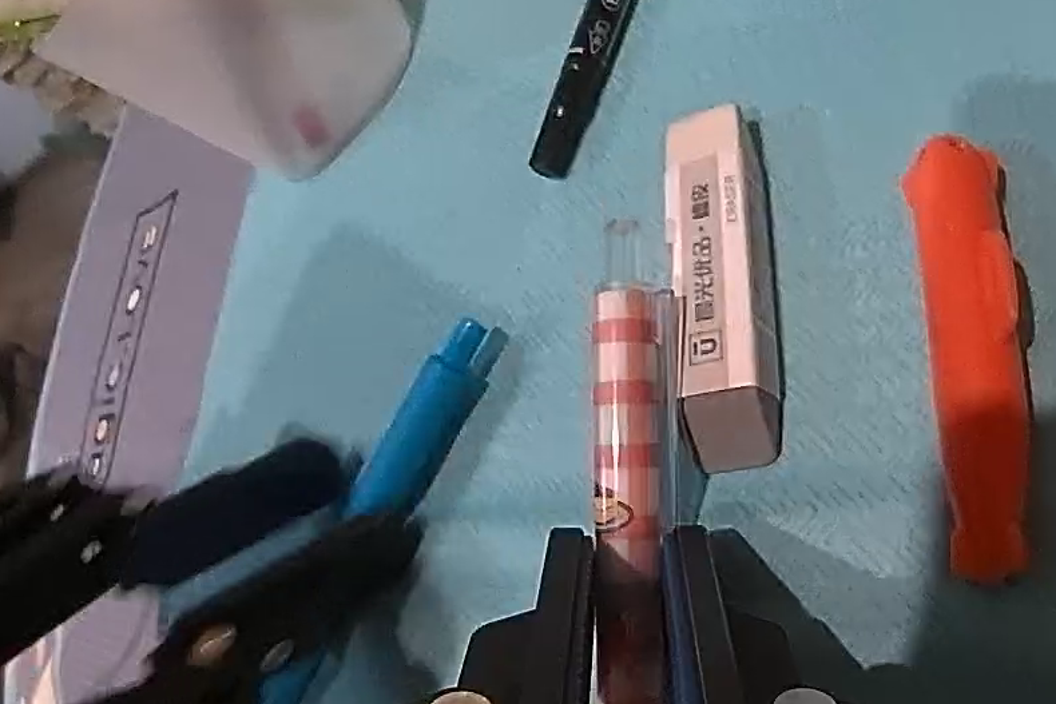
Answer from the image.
To pass between the white eraser and the orange cutter without going around either, which side of the orange cutter should the fingers skim past, left or right? left
Is a rightward sweep from the image centre the one that risks meeting the white eraser? yes
Which side edge of the image is the orange cutter not close to, left or right? left
